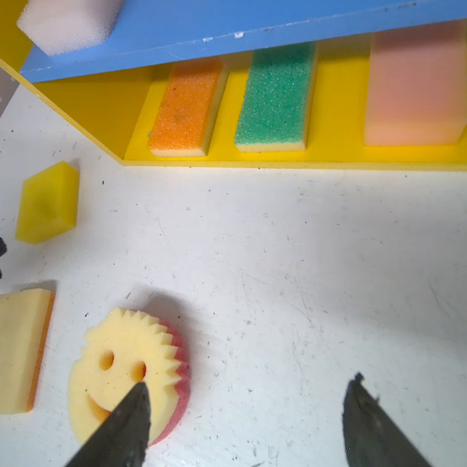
Which is nearer the gripper: the smiley sponge near column 123, row 336, or the orange sponge near column 187, row 104?
Answer:
Looks like the smiley sponge.
